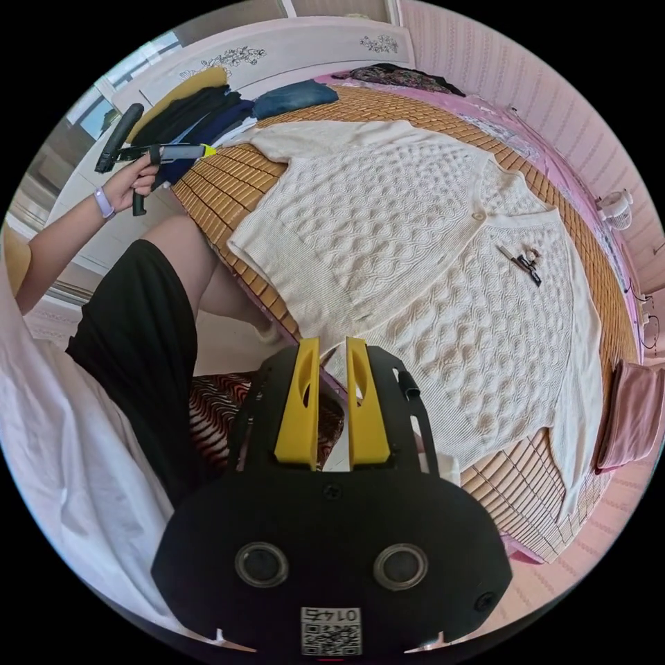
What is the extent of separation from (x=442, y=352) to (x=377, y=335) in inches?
2.90

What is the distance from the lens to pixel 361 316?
0.20 m

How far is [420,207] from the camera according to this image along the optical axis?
208mm

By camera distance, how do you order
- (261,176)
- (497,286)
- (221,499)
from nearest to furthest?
(221,499)
(497,286)
(261,176)

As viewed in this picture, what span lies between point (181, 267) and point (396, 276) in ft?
1.14

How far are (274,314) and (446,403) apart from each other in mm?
223

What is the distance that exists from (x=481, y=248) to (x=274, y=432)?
29.1 centimetres

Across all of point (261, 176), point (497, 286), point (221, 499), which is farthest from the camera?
point (261, 176)

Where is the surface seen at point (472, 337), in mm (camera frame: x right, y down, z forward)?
(154, -5, 182)

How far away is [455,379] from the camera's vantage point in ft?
0.59

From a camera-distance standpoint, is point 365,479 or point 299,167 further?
point 299,167

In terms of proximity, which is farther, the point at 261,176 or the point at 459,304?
the point at 261,176

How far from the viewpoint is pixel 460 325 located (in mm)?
185

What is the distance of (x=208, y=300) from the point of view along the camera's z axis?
0.38 meters

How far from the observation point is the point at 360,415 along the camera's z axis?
0.235 feet

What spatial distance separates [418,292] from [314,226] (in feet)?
0.50

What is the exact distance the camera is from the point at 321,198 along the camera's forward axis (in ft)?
0.75

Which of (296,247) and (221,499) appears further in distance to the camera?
(296,247)

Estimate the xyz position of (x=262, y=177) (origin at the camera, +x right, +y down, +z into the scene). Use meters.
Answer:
(-0.126, -0.290, 0.258)

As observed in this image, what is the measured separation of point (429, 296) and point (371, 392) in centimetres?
15.9

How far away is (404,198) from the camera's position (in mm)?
213

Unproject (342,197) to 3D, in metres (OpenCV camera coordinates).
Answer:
(0.013, -0.200, 0.225)

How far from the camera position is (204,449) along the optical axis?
206 millimetres
